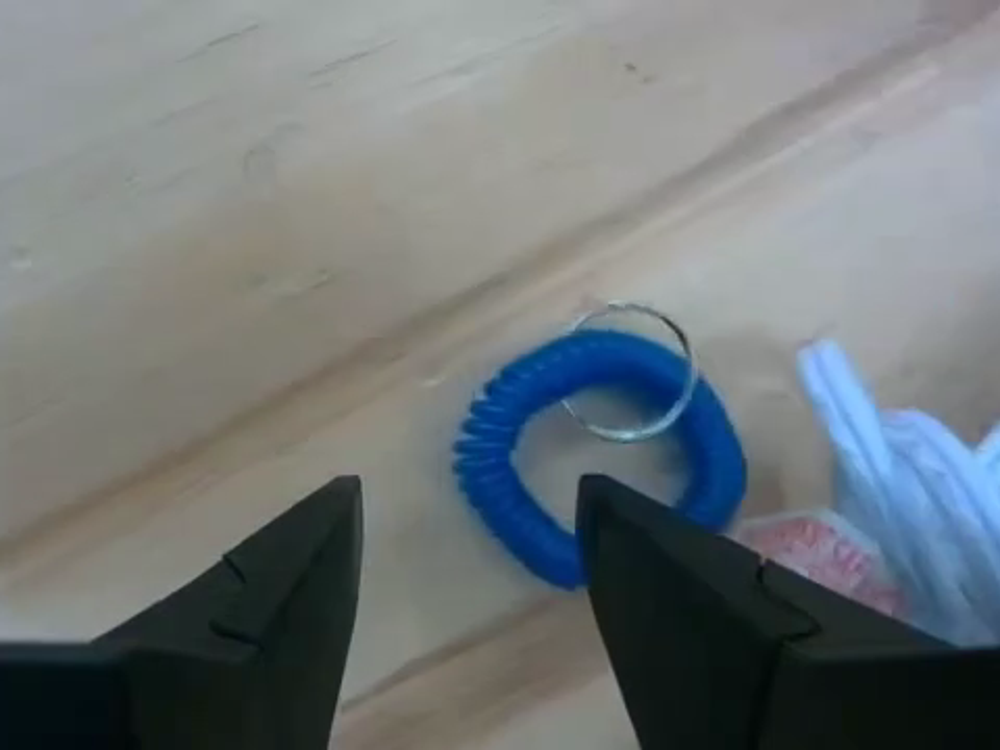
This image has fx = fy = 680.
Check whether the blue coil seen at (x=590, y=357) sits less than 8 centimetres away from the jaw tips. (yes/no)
yes

